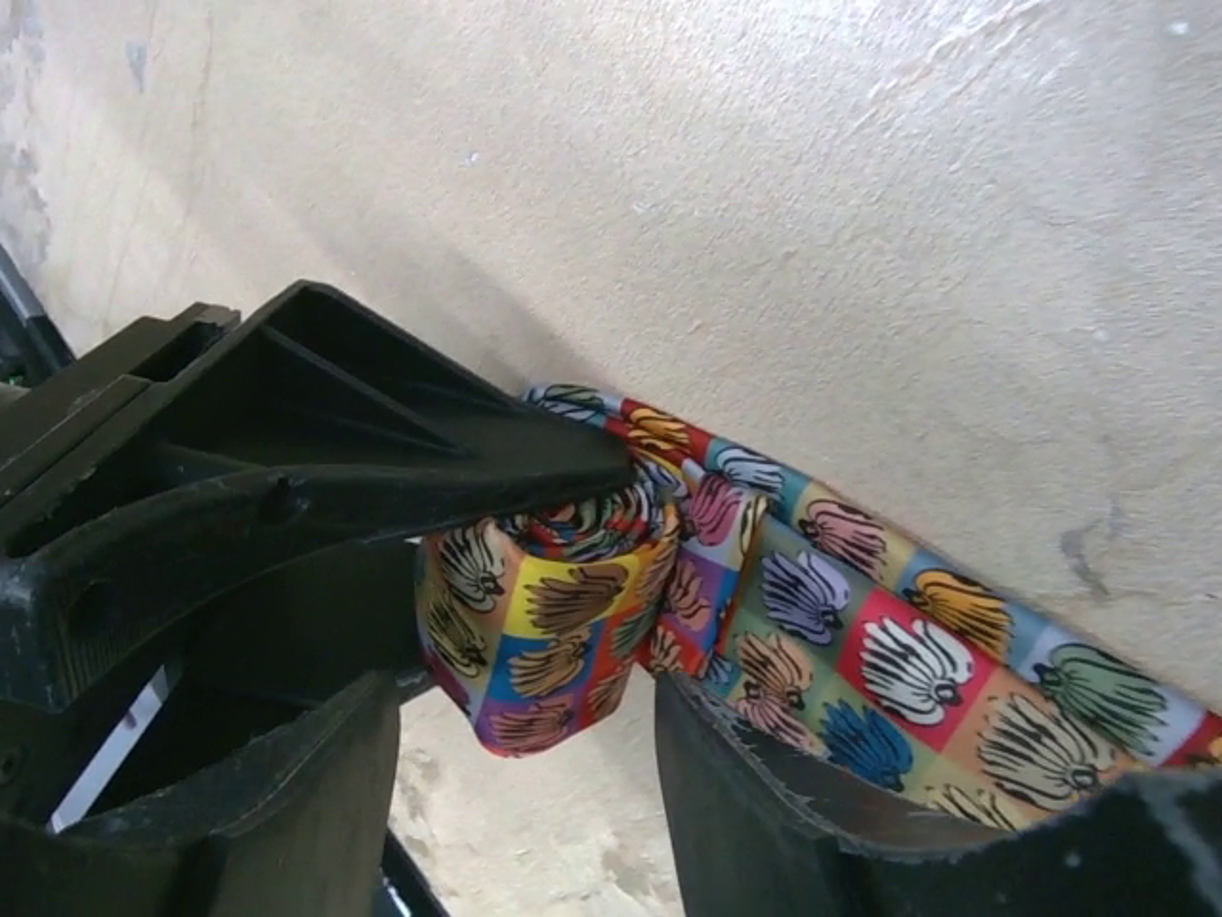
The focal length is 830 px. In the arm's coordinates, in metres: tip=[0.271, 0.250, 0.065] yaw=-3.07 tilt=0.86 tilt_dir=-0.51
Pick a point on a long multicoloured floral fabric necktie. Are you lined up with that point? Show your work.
Long multicoloured floral fabric necktie: pixel (718, 574)
Where the gripper would land, going straight down: (648, 602)
Offset right in the image ≈ 0.012 m
Offset up in the image ≈ 0.007 m
Image right, in the arm's axes = (cos(yaw), sin(yaw)) = (cos(-3.07), sin(-3.07)) = (-0.997, -0.072)
Image up, in the arm's axes = (-sin(yaw), cos(yaw)) = (0.072, -0.997)
Move = offset right × image right + offset up × image up = 0.012 × (-0.997, -0.072) + 0.007 × (0.072, -0.997) = (-0.011, -0.008) m
Target = tip + move = (0.271, 0.250) + (-0.011, -0.008) = (0.260, 0.242) m
Distance to move = √((-0.011)² + (-0.008)²) = 0.014 m
Lined up (within 0.02 m)? 0.014 < 0.02, so yes
